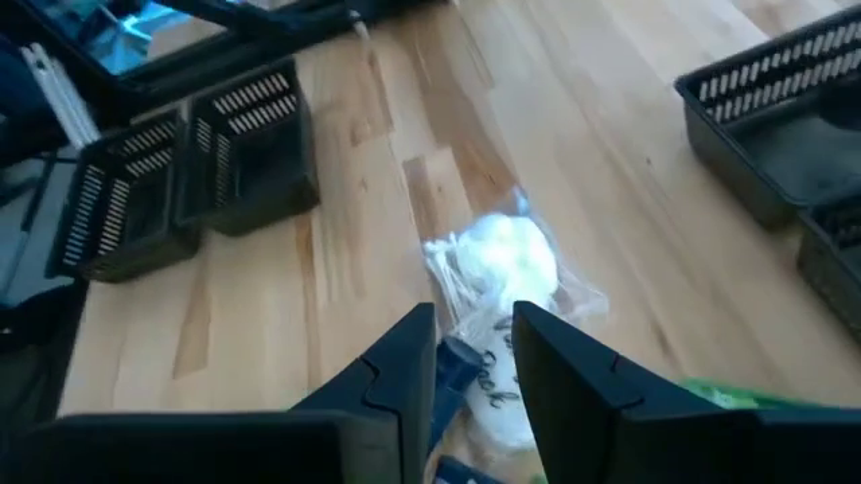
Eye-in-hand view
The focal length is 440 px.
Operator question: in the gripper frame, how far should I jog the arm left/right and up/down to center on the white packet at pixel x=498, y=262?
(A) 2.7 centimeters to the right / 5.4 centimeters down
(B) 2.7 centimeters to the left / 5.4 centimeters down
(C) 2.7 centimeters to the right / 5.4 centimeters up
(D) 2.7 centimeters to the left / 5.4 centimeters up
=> A
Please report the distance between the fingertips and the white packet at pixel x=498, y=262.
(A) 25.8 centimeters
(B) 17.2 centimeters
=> B
